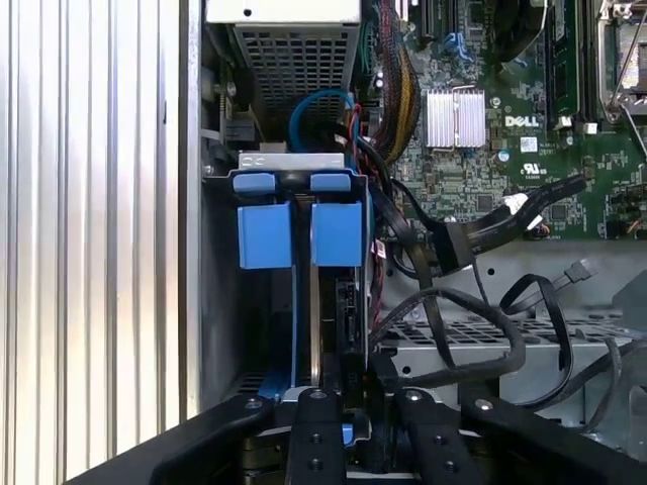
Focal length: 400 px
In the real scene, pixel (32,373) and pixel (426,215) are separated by 0.331m, point to point.
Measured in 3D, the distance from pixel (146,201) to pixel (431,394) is 0.278m.
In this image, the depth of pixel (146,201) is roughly 0.319m.
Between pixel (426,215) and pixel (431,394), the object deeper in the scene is pixel (426,215).
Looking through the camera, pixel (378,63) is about 0.288m away.
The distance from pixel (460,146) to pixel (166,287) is 0.254m.
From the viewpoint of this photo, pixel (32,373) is 0.313m away.
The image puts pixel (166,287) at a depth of 0.319m.
